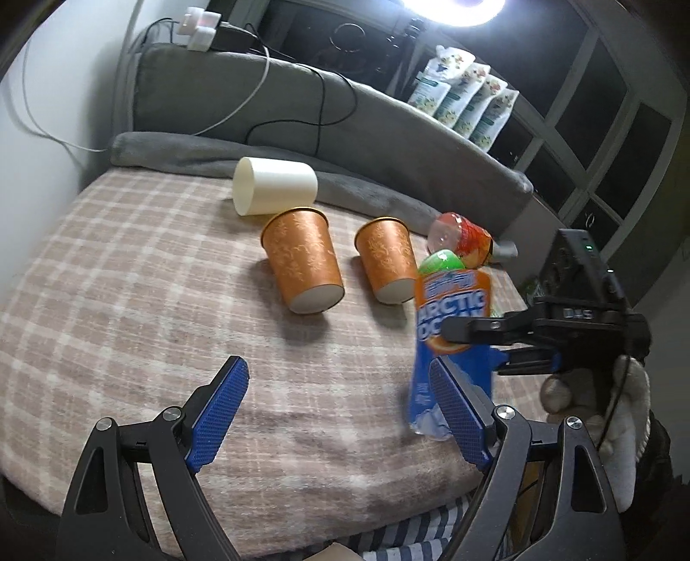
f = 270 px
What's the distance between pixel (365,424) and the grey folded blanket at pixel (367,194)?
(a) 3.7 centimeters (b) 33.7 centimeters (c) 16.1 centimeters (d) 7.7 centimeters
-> (b)
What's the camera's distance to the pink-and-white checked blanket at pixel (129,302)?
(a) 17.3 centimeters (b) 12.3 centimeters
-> (a)
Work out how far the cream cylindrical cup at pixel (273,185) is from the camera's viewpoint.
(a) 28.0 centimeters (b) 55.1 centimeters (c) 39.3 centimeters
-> (a)
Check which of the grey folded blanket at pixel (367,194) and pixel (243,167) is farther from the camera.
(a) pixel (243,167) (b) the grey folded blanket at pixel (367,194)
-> (b)
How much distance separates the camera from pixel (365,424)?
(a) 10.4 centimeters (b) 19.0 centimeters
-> (b)
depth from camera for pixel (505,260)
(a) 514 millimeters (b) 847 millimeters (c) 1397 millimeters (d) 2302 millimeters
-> (a)
